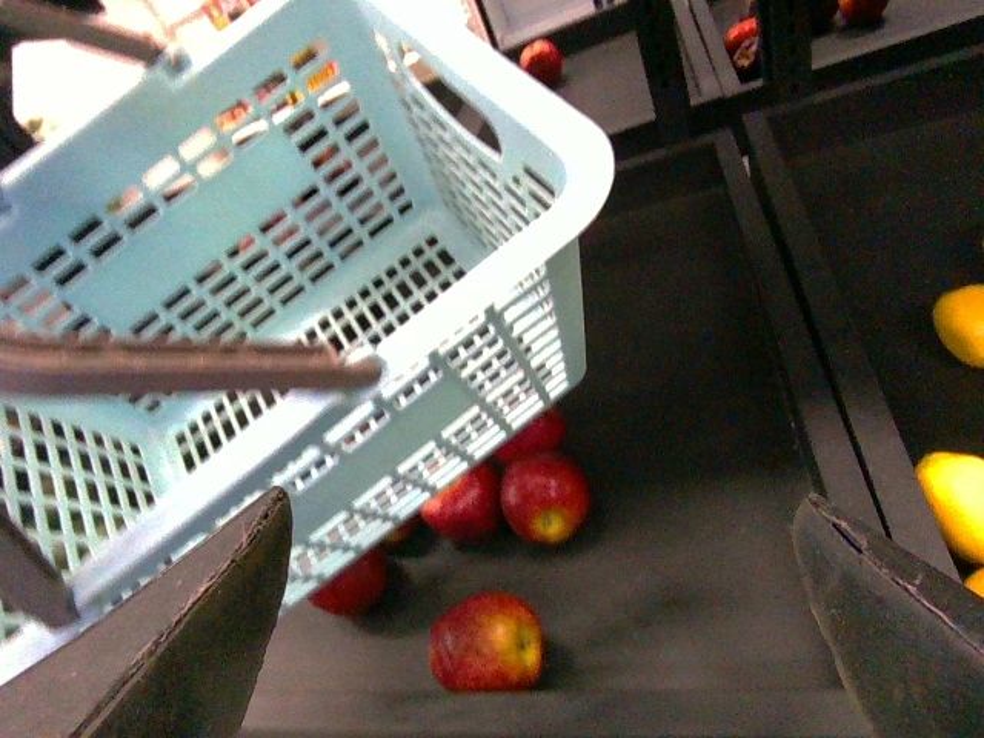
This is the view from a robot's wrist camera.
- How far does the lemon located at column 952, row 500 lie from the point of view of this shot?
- Around 412 mm.
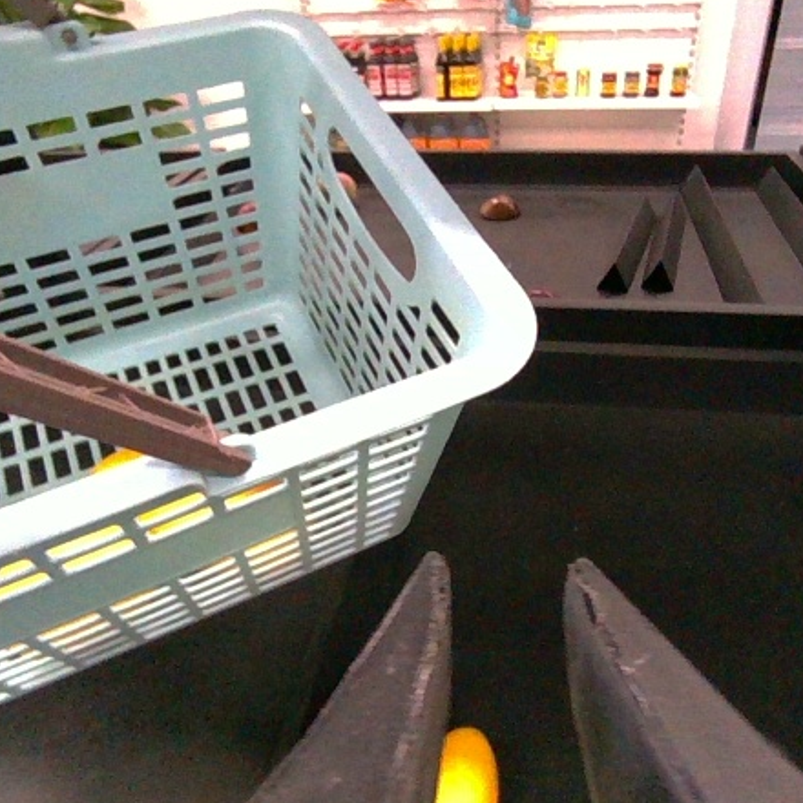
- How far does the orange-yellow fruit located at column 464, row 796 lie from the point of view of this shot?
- Around 436 mm.
